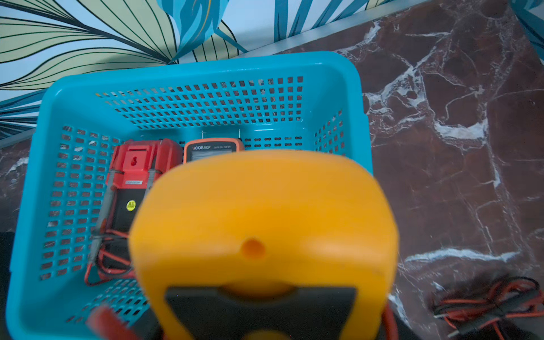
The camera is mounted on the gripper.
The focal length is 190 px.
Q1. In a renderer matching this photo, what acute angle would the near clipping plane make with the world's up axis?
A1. 80°

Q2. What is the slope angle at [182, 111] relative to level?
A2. 79°

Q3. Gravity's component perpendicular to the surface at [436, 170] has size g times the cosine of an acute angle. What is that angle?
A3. 0°

